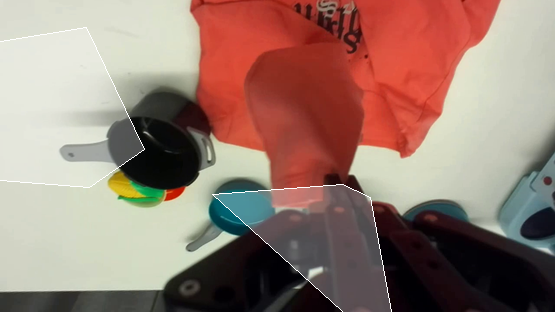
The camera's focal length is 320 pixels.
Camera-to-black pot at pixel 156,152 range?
~0.453 m

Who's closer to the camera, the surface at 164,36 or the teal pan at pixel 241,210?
the surface at 164,36

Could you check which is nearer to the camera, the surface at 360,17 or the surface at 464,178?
the surface at 360,17

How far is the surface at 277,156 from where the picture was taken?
~0.173 m

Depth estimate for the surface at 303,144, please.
~0.168 m

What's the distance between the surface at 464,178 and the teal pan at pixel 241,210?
~0.384 m

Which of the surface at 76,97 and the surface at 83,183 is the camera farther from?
the surface at 83,183

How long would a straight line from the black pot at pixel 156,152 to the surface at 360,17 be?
~0.323 m

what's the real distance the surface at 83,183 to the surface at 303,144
~0.503 m

